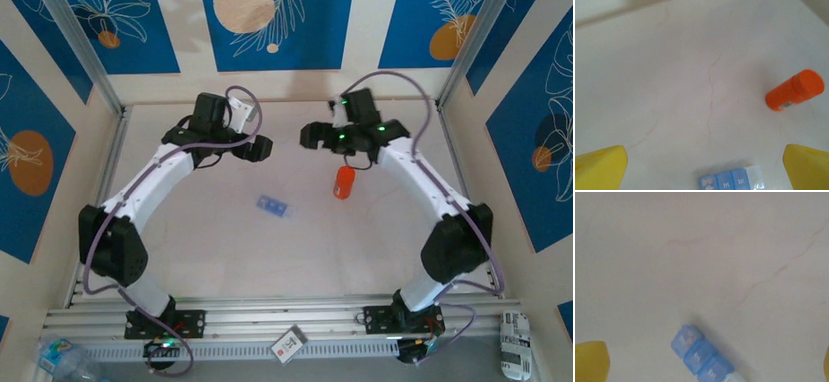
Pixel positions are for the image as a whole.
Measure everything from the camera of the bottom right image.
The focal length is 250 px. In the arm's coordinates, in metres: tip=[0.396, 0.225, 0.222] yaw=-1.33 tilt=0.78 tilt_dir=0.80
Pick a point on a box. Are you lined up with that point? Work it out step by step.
Box: at (707, 366)
Spot straight below the gripper: (803, 324)
Offset right in the picture ≈ -0.117 m
Offset up in the picture ≈ -0.057 m
Picture right, in the arm's axes = (cos(yaw), sin(yaw)) = (cos(-1.33), sin(-1.33)) = (0.238, -0.971)
Picture up, in the arm's axes = (-sin(yaw), cos(yaw)) = (0.971, 0.238)
Move = offset right * picture right + offset up * picture up = -0.117 * (0.238, -0.971) + (-0.057) * (0.971, 0.238) = (-0.083, 0.100) m
Goal = tip + move = (0.396, 0.225) + (-0.083, 0.100) = (0.313, 0.325) m
Length of the move = sqrt((-0.083)^2 + 0.100^2) = 0.130 m
Lined up (within 0.02 m)? 0.130 >= 0.02, so no
